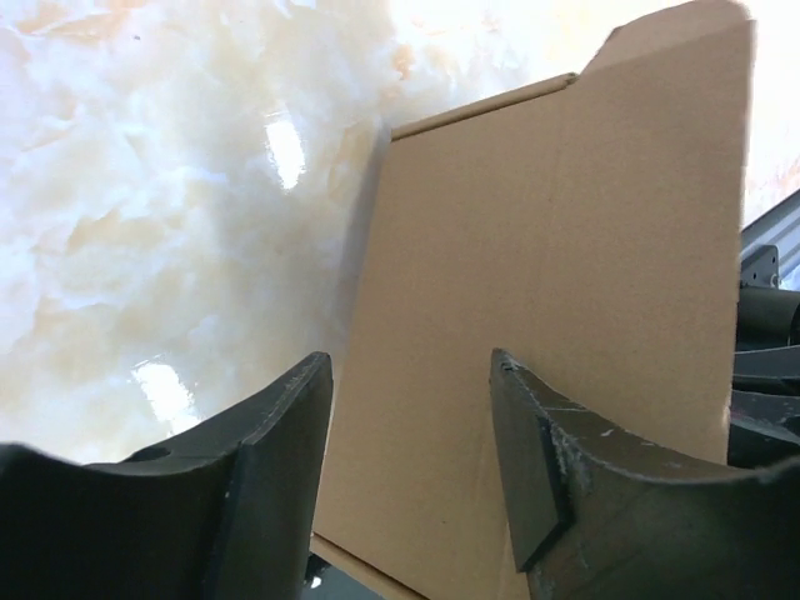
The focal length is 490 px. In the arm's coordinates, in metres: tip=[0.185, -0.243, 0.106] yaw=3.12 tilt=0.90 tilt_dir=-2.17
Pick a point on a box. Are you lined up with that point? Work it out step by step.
Box: pixel (556, 218)
Going straight down, the gripper lands at: (296, 317)
Error right in the picture ≈ 0.044 m
Error up in the picture ≈ 0.043 m
Picture right, in the arm's axes = (cos(yaw), sin(yaw)) = (cos(3.12), sin(3.12)) = (-1.000, 0.022)
Picture up, in the arm's axes = (-sin(yaw), cos(yaw)) = (-0.022, -1.000)
Move = error right × picture right + error up × picture up = 0.044 × (-1.000, 0.022) + 0.043 × (-0.022, -1.000) = (-0.045, -0.042) m
Target = tip + move = (0.185, -0.243) + (-0.045, -0.042) = (0.140, -0.285) m
Distance to move = √((-0.045)² + (-0.042)²) = 0.062 m
Lined up (within 0.02 m)? 0.062 ≥ 0.02, so no
